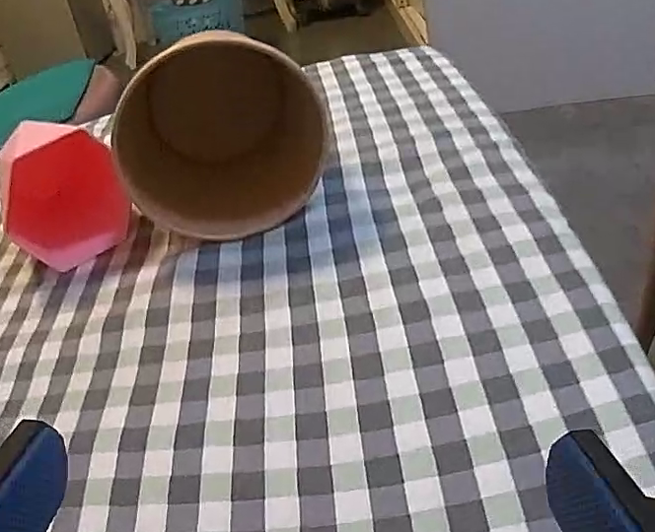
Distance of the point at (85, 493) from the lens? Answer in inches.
About 6.5 inches.
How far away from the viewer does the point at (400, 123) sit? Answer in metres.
About 0.314 metres.
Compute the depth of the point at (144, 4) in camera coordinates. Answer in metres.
About 2.478 metres.
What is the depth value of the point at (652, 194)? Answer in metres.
About 1.051 metres.
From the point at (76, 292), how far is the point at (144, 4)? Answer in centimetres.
About 261.9 centimetres.
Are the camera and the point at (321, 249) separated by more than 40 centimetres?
Nope.
